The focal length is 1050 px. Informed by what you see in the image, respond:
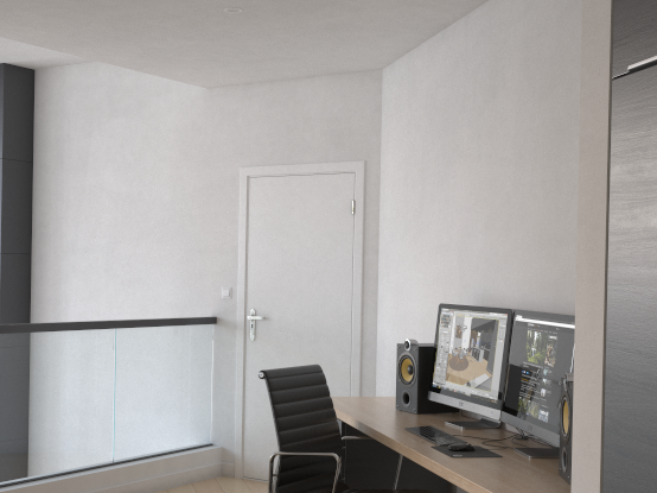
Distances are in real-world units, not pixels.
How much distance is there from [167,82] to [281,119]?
3.46ft

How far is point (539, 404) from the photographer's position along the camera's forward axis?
13.0 feet

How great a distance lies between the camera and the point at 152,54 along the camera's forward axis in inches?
246

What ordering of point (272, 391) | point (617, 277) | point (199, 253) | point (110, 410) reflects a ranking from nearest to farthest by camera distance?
point (617, 277) < point (272, 391) < point (110, 410) < point (199, 253)

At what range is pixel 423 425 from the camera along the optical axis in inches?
184

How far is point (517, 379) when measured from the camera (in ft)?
13.9

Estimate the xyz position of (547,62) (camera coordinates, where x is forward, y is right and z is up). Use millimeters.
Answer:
(4381, 884, 745)

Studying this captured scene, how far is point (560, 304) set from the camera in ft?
13.8

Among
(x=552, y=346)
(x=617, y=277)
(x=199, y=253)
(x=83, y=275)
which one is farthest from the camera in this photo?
(x=83, y=275)

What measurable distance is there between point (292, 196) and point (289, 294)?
0.65 metres

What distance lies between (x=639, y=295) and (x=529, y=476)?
1261mm

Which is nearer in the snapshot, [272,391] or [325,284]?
[272,391]

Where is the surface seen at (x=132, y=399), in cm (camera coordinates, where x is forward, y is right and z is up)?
(658, -124, -97)

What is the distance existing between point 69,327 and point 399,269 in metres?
1.97

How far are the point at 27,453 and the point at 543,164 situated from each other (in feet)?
10.9

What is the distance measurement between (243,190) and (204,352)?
1144 mm

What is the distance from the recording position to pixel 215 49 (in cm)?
610

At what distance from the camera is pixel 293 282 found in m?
6.97

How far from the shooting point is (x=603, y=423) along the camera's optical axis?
103 inches

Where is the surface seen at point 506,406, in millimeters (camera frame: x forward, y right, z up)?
(4310, 721, -650)

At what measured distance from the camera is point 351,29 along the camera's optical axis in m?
5.59

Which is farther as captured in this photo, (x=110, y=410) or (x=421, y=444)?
(x=110, y=410)

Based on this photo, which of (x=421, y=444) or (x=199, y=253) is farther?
(x=199, y=253)
